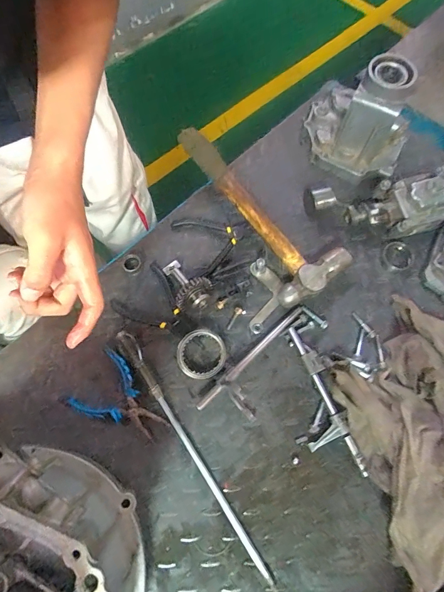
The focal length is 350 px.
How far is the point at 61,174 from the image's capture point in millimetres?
304

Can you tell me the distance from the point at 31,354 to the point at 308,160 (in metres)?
0.597

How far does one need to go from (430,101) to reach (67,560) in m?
1.000

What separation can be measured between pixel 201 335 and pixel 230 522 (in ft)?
0.838

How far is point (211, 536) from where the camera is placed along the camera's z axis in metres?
0.463

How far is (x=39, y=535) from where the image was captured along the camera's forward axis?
0.290m

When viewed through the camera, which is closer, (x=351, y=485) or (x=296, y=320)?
(x=351, y=485)

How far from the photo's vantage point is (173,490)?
48.4cm

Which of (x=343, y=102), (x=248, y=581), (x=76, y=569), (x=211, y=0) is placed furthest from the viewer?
(x=211, y=0)

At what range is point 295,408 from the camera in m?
0.522

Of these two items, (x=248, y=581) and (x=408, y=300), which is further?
(x=408, y=300)

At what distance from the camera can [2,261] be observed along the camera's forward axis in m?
0.541

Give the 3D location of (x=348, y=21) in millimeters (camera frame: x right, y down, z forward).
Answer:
(648, -1411, 1811)

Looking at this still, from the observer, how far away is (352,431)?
49.3 centimetres

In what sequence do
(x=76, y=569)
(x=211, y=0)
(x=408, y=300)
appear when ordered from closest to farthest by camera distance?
(x=76, y=569) < (x=408, y=300) < (x=211, y=0)

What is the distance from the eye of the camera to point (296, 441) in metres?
0.504

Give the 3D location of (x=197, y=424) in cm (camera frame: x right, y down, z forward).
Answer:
(-3.6, 18.7, 51.3)

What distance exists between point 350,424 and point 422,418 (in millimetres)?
100

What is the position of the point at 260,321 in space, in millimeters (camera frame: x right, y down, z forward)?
(62, 41, 568)

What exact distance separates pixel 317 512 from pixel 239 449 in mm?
128

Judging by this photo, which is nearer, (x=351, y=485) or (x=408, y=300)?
(x=351, y=485)

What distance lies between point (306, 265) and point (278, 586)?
43.2 centimetres

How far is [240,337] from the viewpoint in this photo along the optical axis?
0.566 m
